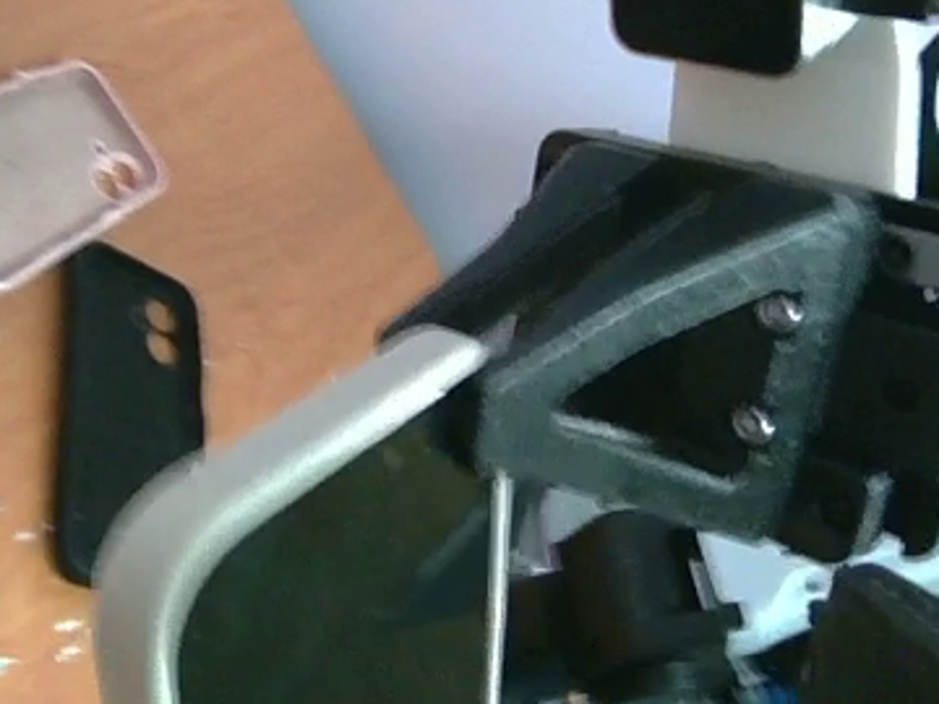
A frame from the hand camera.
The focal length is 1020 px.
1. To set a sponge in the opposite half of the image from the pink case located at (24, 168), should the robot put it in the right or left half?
right
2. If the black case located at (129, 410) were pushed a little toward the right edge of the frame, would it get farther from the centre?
no
